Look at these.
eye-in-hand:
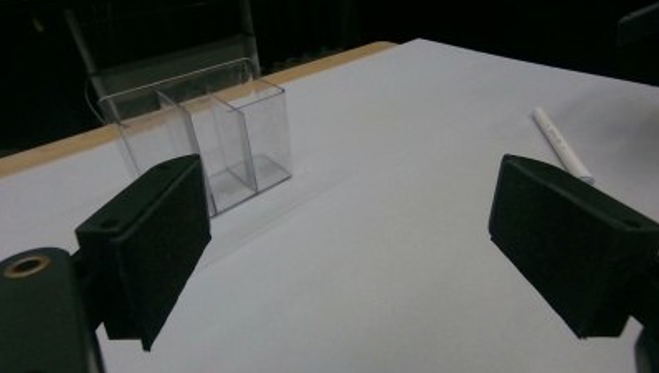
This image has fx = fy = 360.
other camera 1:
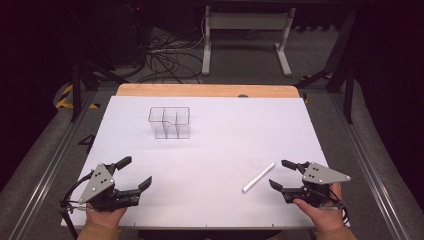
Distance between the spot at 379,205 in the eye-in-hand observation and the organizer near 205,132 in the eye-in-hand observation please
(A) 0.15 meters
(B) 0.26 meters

A

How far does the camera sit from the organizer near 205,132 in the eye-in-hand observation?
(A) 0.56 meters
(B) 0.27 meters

B

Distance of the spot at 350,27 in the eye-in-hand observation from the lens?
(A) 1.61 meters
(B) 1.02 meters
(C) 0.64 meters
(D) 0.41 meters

A

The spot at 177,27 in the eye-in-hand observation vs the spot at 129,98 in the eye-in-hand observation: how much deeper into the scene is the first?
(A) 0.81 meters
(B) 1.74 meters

B

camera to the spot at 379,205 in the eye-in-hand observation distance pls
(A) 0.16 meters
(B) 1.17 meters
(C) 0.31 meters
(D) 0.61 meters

C

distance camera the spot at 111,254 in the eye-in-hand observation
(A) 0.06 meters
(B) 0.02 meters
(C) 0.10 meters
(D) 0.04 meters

A

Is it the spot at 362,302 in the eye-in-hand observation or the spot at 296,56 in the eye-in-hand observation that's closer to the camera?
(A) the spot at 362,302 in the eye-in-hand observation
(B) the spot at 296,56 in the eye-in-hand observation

A

